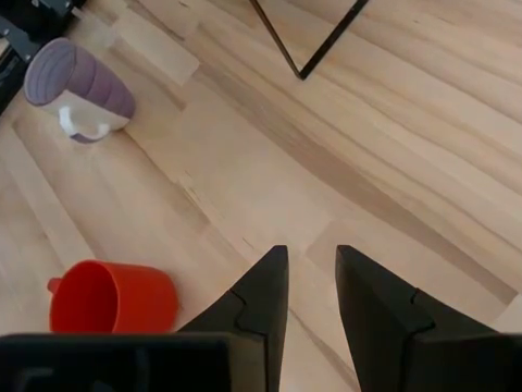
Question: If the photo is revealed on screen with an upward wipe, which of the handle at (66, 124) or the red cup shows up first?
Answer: the red cup

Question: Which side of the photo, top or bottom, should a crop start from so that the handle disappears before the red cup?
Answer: top

